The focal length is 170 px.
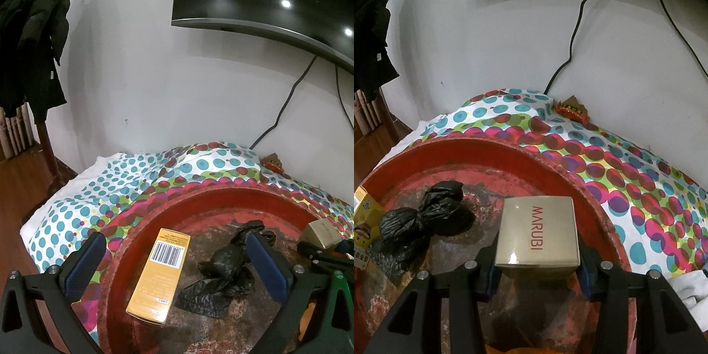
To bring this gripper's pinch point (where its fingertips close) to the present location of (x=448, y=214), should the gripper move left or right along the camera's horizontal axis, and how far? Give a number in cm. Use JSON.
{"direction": "left", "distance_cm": 7.5}

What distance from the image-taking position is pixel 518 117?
0.243 meters

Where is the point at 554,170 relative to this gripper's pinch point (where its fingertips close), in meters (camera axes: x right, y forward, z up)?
(0.015, 0.026, 0.051)

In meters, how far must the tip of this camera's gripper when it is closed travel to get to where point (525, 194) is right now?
0.059

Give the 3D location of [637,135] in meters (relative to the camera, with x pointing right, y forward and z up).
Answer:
(0.184, 0.245, 0.076)

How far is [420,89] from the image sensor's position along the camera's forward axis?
2.063 ft

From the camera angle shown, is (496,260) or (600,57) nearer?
(496,260)

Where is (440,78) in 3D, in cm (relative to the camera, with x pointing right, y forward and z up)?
(-34.0, 47.6, 37.5)

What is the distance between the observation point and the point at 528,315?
101mm

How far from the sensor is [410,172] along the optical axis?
0.183m

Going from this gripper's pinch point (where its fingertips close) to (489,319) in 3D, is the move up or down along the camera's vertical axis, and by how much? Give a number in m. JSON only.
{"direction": "down", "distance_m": 0.070}

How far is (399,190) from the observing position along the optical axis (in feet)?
0.570

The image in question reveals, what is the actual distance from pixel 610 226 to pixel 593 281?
64 millimetres

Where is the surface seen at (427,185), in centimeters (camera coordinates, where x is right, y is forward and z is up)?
(-13.1, 18.2, -0.8)

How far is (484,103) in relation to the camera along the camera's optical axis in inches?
10.53

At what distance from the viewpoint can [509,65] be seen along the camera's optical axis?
0.306 meters

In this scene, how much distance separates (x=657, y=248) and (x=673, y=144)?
0.182 metres

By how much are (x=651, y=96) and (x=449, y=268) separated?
0.340 meters

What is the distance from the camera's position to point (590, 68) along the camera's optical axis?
222 mm

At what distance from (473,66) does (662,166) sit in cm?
49.1

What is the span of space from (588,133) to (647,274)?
9.30 inches

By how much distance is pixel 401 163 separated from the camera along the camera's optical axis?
0.555 ft

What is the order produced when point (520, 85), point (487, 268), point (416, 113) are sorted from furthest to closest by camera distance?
point (416, 113) > point (520, 85) > point (487, 268)

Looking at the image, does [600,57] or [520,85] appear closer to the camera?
[600,57]

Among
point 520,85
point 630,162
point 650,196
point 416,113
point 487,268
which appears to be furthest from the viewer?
point 416,113

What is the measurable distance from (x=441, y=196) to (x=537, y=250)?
10.4cm
